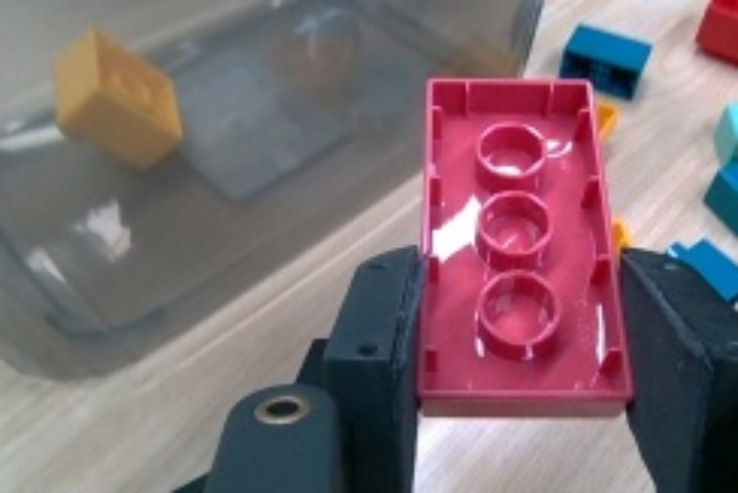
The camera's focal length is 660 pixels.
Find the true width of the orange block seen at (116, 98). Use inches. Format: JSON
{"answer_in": 0.7}
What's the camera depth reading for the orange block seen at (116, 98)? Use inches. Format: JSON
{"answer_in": 4.7}
